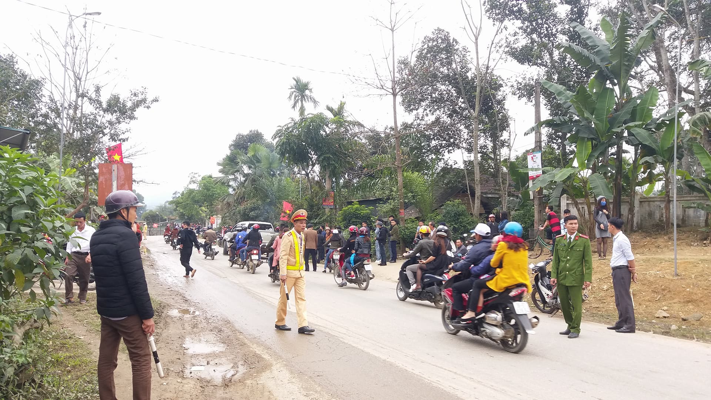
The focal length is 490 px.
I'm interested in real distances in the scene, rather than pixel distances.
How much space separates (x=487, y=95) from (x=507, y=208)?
6.79 metres

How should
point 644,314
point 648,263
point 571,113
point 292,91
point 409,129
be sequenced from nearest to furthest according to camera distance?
point 644,314 → point 648,263 → point 571,113 → point 409,129 → point 292,91

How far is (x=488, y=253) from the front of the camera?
7.43m

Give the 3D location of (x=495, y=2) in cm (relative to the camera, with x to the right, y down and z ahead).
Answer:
(692, -973, 2438)

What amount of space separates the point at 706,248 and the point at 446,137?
14952 millimetres

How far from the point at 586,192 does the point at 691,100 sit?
427cm

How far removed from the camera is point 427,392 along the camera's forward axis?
504 centimetres

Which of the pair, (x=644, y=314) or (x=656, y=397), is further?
(x=644, y=314)

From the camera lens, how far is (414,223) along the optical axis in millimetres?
23359

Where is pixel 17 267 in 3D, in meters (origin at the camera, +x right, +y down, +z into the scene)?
(-2.71, 0.54, 3.96)

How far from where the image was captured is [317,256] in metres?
22.6

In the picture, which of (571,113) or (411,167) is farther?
(411,167)

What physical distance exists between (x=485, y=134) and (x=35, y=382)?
84.6ft

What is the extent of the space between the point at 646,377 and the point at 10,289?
649 cm

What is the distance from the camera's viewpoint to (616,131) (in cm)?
1565

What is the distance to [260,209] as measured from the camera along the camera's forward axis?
3900 cm

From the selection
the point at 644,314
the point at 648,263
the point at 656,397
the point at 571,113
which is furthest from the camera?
the point at 571,113

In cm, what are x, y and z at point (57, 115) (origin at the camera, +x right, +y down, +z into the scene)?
(-1101, -312, 1823)

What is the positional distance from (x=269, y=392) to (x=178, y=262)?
1970cm

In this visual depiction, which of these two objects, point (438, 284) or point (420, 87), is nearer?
point (438, 284)

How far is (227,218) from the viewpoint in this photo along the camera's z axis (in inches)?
1613

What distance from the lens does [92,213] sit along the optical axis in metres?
19.4

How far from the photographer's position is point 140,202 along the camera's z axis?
455 cm
